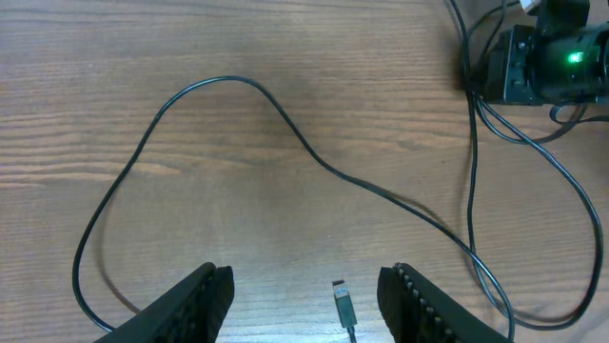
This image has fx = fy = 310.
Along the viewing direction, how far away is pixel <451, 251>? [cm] approximately 32.9 cm
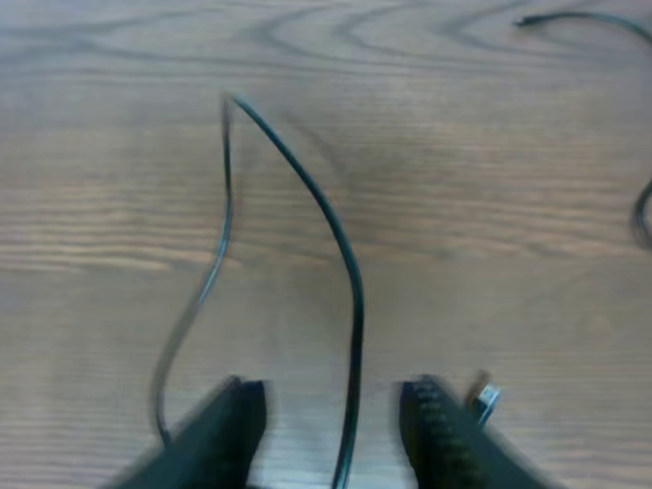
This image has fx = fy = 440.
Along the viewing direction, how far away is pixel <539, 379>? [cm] approximately 33.7 cm
